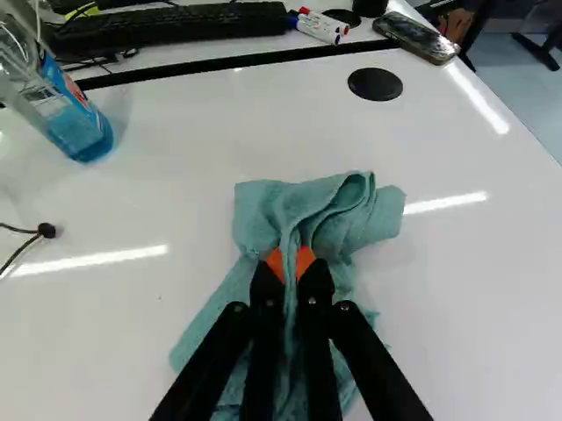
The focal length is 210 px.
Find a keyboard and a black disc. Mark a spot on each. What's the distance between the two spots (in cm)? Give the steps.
Keyboard: pixel (168, 26), depth ≈ 37.8 cm
Black disc: pixel (375, 85), depth ≈ 34.4 cm
Offset in the image plane ≈ 39.1 cm
Depth offset = 37.8 - 34.4 = 3.4 cm
Total distance = √(offset in the image plane² + depth offset²) = √(39.1² + 3.4²) = 39.2 cm
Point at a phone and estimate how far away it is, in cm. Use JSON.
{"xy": [417, 37], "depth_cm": 38.7}
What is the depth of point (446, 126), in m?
0.30
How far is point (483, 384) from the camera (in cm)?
16.8
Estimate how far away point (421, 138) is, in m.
0.29
